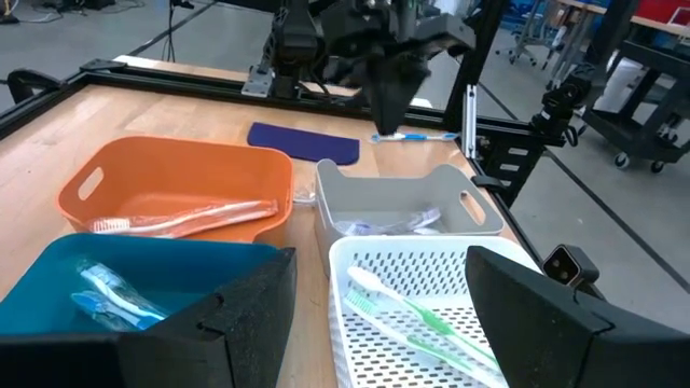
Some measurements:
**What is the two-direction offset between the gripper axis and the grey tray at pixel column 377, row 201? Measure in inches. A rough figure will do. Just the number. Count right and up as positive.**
1, -4

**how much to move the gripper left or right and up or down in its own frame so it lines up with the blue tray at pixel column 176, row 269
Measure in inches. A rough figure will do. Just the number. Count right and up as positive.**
-6, -4

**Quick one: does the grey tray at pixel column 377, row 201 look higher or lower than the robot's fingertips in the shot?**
higher

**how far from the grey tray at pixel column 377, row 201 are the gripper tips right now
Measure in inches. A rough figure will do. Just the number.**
14

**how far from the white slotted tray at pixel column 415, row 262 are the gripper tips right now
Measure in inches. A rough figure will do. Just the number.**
9

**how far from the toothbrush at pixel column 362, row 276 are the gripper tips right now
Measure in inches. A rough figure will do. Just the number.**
8

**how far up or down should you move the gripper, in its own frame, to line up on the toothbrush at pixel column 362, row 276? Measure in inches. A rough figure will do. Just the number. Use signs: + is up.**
-4

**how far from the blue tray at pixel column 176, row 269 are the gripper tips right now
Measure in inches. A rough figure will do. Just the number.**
10

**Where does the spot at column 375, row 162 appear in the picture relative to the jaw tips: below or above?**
above

